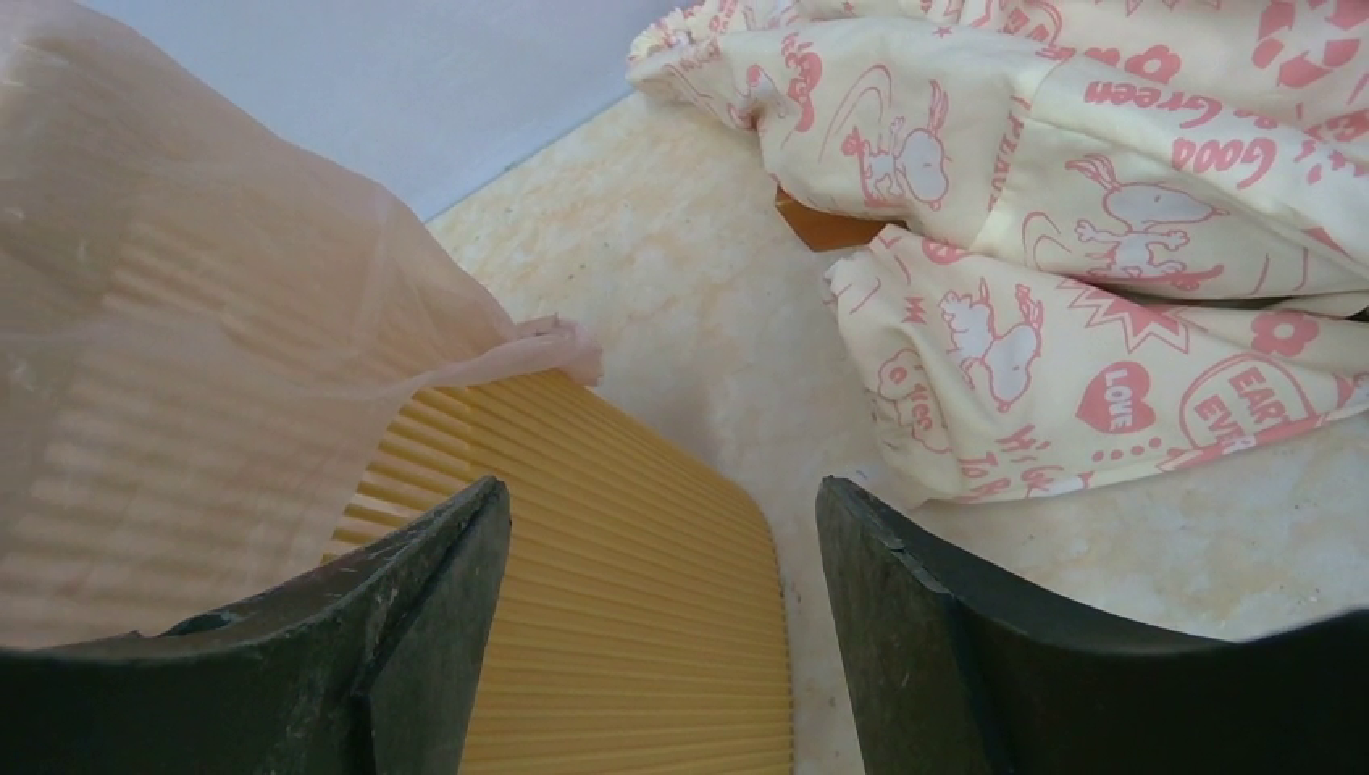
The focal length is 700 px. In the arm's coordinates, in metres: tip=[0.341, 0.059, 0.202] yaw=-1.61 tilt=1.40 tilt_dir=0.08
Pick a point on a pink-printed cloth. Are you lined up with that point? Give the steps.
Pink-printed cloth: pixel (1114, 146)
Where the gripper would land if it went straight down: (932, 622)
Error right in the image ≈ 0.108 m
Error up in the image ≈ 0.114 m
Image right, in the arm's axes = (cos(yaw), sin(yaw)) = (cos(-1.61), sin(-1.61)) = (-0.039, -0.999)
Image up, in the arm's axes = (-sin(yaw), cos(yaw)) = (0.999, -0.039)
Move = error right * image right + error up * image up = 0.108 * (-0.039, -0.999) + 0.114 * (0.999, -0.039) = (0.110, -0.112) m
Goal = tip + move = (0.341, 0.059) + (0.110, -0.112) = (0.451, -0.053) m
Distance to move = sqrt(0.110^2 + (-0.112)^2) = 0.157 m
Lined up (within 0.02 m)? 0.157 >= 0.02, so no
